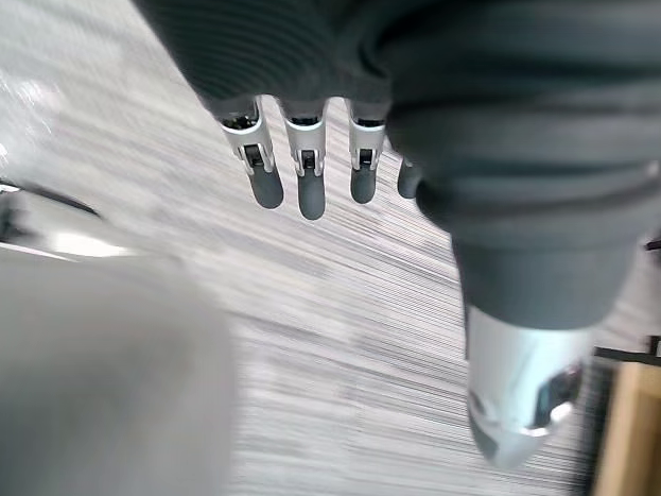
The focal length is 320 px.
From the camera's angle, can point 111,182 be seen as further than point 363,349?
No

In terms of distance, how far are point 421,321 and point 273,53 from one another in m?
0.668

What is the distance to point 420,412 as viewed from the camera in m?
0.651

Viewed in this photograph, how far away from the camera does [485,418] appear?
7.3cm

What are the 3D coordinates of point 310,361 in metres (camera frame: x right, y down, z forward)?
(-0.037, 0.207, 0.576)

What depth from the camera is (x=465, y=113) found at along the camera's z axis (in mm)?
48

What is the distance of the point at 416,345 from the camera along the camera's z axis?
0.662 metres

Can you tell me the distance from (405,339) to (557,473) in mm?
567

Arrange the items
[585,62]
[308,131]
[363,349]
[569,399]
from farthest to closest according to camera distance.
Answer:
[363,349]
[308,131]
[569,399]
[585,62]

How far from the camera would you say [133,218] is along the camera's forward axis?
0.494 m

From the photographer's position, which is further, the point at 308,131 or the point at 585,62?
the point at 308,131

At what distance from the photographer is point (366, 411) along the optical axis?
0.607 metres

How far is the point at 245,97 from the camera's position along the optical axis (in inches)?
3.42

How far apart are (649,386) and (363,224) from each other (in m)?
0.795

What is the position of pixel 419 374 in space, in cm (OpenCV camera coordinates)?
(18.7, 26.6, 65.9)

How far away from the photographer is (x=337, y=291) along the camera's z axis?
60.9 centimetres

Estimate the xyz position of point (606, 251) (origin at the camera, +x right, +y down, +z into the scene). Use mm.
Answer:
(43, 1, 48)

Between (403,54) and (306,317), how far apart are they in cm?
55.5

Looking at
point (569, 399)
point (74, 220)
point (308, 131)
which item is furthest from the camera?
point (74, 220)

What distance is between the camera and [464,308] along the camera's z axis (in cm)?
6.9

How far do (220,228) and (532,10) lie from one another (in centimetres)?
54.2

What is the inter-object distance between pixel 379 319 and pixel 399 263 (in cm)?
12.3

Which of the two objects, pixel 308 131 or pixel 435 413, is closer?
pixel 308 131
